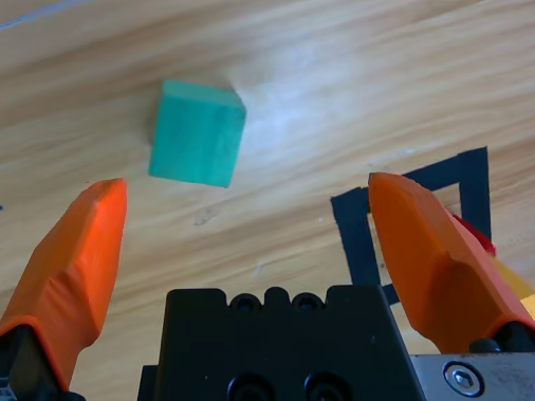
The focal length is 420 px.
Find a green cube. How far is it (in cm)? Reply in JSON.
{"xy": [201, 119], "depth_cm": 19.2}
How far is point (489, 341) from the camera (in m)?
0.077
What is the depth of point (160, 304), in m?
0.281
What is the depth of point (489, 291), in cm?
8.4
